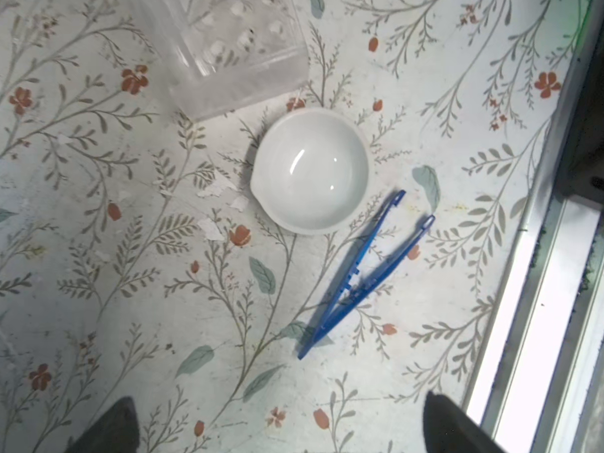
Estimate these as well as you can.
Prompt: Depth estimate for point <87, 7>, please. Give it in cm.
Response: ~21.1 cm

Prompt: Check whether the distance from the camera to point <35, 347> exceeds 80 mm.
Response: Yes

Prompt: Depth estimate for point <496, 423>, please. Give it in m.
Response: ~0.199 m

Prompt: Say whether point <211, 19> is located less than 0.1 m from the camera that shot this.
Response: No

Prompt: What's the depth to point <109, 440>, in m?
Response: ~0.076 m

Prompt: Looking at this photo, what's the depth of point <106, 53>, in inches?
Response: ~8.2 in

